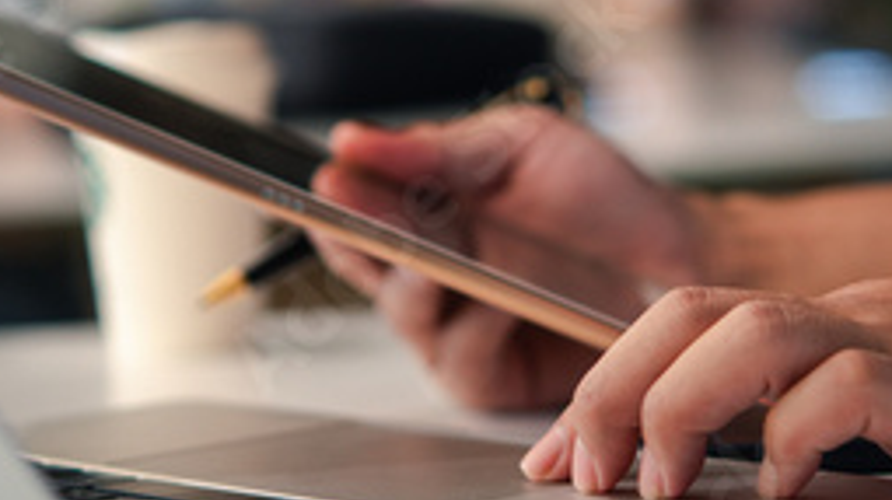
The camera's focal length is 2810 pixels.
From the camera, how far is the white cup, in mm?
Around 977 mm.
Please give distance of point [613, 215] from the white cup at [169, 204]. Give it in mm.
Close to 166 mm.
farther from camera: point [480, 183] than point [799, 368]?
Yes.
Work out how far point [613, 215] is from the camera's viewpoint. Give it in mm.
Estimated at 909 mm.
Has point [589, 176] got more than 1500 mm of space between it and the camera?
No.
